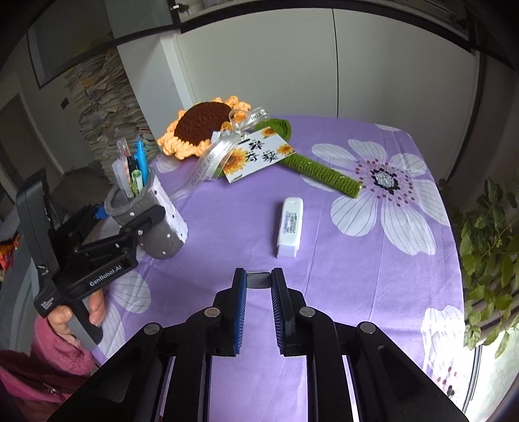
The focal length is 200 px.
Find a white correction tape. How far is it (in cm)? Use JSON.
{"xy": [290, 224], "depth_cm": 22.1}
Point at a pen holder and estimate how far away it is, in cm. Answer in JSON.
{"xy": [155, 220], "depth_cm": 18.7}
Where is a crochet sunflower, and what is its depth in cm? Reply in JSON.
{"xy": [207, 126], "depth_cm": 33.8}
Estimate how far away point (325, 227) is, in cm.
23.0
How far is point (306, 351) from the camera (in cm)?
6.7
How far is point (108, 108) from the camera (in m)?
0.768
